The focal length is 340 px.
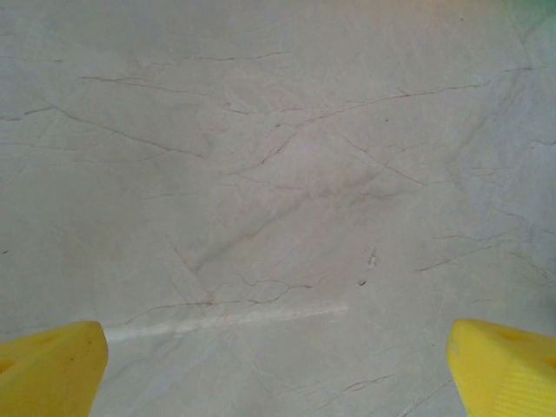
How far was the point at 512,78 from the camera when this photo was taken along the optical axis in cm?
20.7

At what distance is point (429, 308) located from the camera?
0.204 meters

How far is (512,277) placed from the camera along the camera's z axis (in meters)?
0.225

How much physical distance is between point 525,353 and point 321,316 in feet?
0.380

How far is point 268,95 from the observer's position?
0.157 metres

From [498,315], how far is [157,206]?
0.226 m

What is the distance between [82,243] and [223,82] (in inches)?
3.56

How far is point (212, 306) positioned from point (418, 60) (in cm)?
16.7

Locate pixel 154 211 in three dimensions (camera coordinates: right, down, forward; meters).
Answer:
(-0.051, 0.001, 0.146)

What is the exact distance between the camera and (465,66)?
0.194 m

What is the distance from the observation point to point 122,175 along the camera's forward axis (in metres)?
0.140

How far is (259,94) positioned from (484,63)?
0.464ft

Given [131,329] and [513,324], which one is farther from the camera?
[513,324]

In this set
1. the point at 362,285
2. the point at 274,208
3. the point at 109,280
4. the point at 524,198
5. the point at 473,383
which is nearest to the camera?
the point at 473,383

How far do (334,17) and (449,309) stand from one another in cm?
18.0

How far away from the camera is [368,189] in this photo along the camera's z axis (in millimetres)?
181

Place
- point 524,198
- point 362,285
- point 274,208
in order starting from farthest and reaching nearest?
1. point 524,198
2. point 362,285
3. point 274,208

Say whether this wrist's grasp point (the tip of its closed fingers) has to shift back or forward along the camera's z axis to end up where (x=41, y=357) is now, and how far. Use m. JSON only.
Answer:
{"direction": "back", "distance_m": 0.023}

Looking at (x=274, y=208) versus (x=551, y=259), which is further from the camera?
(x=551, y=259)

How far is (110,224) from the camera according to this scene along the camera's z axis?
0.141 m

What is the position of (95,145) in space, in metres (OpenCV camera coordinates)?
(-0.071, -0.026, 0.136)

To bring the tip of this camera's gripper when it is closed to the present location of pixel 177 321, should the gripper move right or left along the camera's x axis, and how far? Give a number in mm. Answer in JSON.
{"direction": "left", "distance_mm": 44}

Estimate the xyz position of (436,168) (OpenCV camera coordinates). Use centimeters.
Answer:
(9.4, -2.4, 19.5)

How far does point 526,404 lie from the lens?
0.218 ft

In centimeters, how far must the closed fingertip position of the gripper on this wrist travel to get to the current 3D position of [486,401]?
5.2

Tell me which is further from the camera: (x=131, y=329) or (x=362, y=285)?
(x=362, y=285)

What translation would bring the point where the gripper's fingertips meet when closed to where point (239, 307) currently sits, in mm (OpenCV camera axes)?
(-17, 11, 70)
